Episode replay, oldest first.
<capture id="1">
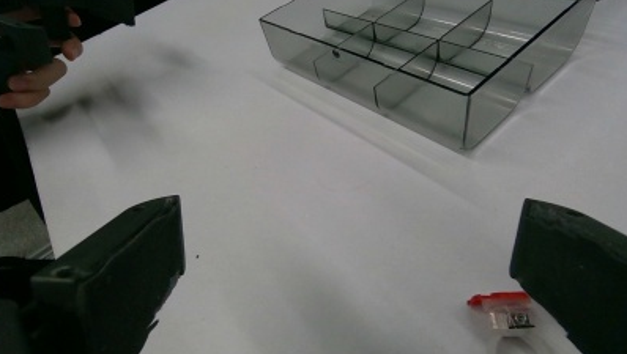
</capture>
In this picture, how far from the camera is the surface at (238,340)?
15.4 cm

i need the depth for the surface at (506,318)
12.4 cm

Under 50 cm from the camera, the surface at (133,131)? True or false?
true

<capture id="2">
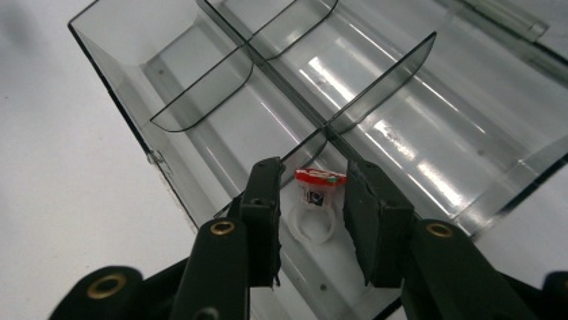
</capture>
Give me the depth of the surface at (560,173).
11.8 cm

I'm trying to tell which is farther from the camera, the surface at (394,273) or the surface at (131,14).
the surface at (131,14)

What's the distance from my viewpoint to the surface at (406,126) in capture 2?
13.5 cm

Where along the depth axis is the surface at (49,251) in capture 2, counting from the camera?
16.1 cm

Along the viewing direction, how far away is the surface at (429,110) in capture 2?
13.5 cm

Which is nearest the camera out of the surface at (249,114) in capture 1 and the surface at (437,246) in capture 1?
the surface at (437,246) in capture 1

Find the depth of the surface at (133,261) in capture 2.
14.8 cm

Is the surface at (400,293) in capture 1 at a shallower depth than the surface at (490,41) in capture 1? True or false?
true

